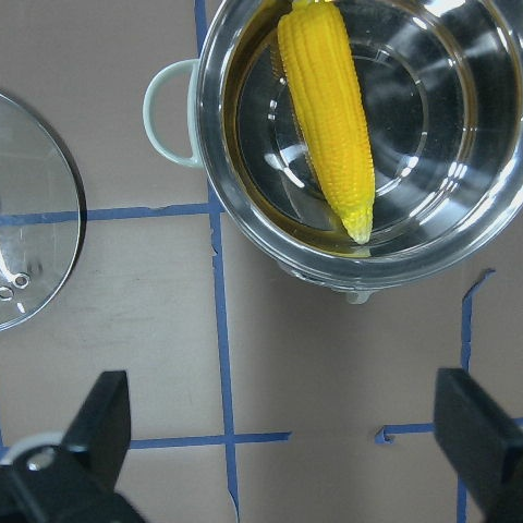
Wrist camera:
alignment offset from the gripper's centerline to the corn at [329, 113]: right: 0.045 m, up: 0.098 m
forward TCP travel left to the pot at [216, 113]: 0.202 m
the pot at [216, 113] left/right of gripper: left
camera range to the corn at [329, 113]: 0.368 m
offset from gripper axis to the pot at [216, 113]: left: 0.035 m, up: 0.096 m
